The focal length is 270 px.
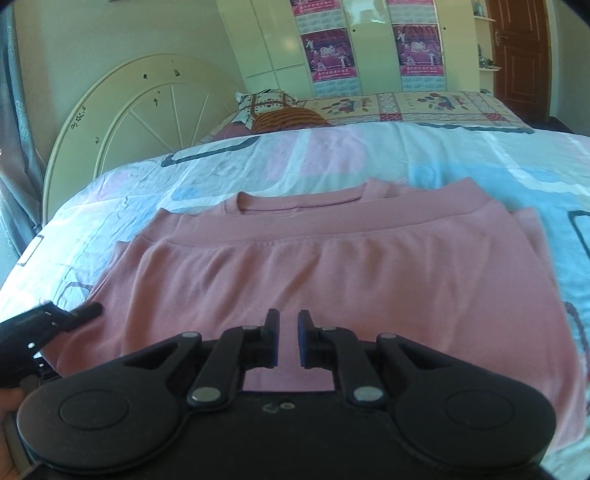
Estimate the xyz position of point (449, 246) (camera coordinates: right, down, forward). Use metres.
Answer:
(0.143, -0.005, 0.217)

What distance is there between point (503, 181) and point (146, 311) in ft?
1.45

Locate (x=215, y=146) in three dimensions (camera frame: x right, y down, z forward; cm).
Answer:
(-16.1, -22.7, 55.0)

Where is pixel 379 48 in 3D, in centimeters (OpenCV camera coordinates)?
(71.4, -161.4, 166.3)

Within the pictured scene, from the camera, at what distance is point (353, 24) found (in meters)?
1.56

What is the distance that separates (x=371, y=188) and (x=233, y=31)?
2.40m

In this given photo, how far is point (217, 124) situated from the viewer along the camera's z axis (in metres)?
1.71

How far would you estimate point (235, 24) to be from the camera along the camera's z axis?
5.591 feet

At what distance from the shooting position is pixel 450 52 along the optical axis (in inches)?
59.20

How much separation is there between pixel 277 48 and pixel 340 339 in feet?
8.07

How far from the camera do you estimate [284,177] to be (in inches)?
15.12

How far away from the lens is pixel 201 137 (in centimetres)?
156.4

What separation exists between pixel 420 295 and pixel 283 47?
2.38 m

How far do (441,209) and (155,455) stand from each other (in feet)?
0.95

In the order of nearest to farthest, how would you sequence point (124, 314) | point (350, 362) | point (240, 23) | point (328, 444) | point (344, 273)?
point (328, 444) < point (350, 362) < point (344, 273) < point (124, 314) < point (240, 23)

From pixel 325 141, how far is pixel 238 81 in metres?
2.09

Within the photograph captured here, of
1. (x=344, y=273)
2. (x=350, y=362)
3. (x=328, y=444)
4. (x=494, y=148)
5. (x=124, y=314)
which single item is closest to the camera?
(x=328, y=444)

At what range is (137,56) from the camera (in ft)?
3.34

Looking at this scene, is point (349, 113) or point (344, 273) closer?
point (344, 273)

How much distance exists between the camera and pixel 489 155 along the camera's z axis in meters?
0.30

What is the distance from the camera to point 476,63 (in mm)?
1478

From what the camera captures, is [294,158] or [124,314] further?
[294,158]

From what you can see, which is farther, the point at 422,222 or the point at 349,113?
the point at 349,113
